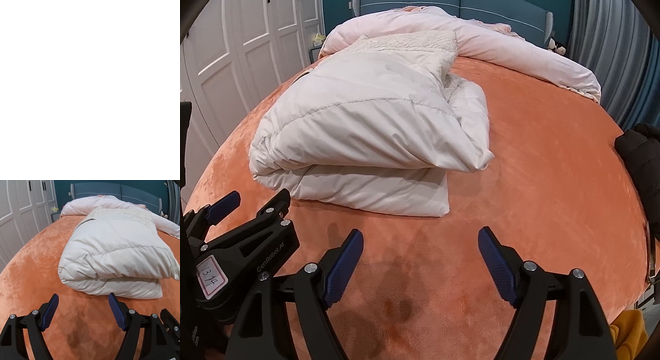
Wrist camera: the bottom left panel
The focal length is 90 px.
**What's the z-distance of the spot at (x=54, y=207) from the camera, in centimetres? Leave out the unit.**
143.5

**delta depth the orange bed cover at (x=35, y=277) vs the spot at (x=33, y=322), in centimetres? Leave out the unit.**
16.7

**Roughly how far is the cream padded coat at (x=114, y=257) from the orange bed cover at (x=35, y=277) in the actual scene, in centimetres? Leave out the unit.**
22.7

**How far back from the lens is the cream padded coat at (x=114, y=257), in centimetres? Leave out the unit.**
10.9

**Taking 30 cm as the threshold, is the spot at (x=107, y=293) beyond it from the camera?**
Nope

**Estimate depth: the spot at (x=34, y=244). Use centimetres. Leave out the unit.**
36.4

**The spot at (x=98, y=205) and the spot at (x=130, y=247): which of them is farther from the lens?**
spot at (x=98, y=205)

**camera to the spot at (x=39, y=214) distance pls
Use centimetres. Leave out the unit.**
107.0

